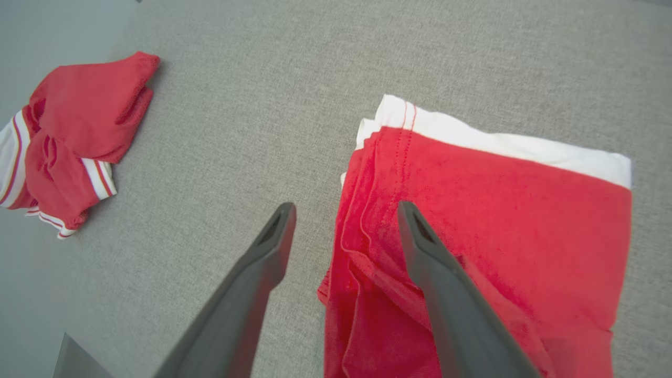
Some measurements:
From where the picture was taken, the red shorts near [499, 210] is about 6.2 inches away.
From where the picture was taken, the point at [305, 129] is about 8.7 inches away.
From where the picture was taken, the point at [354, 76] is about 8.7 inches away.
From where the picture was taken, the point at [597, 33] is about 7.3 inches away.
From where the picture was taken, the point at [283, 248] is about 3.4 inches away.
